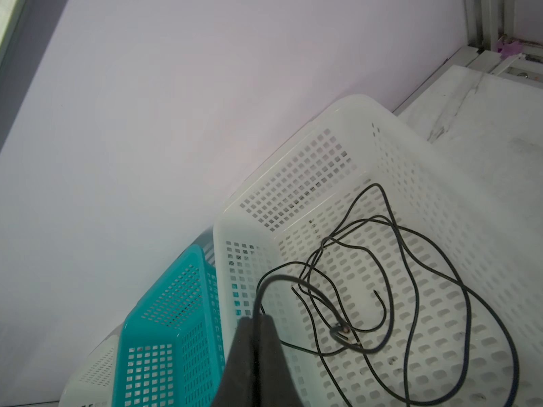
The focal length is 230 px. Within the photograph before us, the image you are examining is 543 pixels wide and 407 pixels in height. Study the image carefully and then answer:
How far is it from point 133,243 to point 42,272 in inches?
5.30

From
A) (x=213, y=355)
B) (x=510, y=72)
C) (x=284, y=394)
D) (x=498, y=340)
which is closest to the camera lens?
(x=284, y=394)

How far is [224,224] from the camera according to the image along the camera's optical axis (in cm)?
35.0

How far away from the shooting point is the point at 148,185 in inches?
11.68

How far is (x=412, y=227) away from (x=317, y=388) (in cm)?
20.4

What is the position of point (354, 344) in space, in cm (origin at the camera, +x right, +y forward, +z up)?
(9.1, 26.5, -14.6)

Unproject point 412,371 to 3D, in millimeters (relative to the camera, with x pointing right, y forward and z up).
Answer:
(133, 233, -149)

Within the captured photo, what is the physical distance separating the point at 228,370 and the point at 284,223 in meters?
0.315

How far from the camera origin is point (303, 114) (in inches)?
12.52

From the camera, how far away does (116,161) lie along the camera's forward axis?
26.0cm

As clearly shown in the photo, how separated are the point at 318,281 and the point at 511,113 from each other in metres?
0.275

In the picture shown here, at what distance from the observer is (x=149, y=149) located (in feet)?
0.874

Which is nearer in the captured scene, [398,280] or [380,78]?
[398,280]

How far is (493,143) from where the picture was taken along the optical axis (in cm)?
26.2

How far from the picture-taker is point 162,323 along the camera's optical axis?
0.442 meters

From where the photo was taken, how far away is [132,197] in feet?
0.978

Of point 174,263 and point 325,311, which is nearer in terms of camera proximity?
point 325,311
